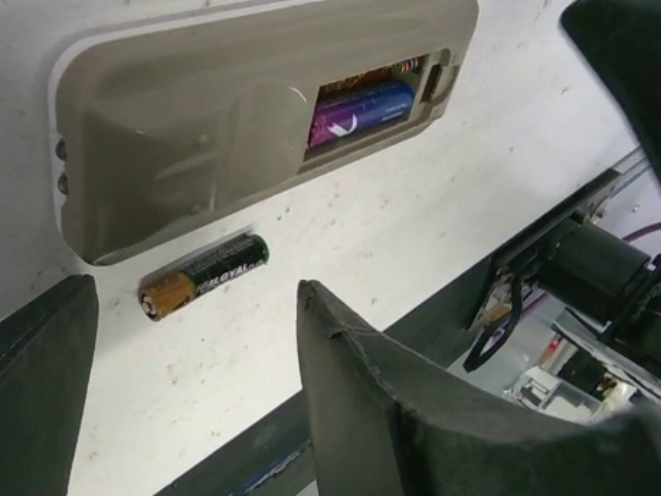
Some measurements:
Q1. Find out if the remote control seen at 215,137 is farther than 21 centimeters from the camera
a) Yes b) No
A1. b

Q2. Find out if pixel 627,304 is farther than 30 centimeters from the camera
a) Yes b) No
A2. a

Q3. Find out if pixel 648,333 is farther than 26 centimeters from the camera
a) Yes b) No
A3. a

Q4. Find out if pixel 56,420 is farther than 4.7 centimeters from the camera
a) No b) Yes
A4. b

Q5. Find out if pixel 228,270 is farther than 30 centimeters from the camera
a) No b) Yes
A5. a

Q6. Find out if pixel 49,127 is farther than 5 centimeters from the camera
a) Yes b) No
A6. a

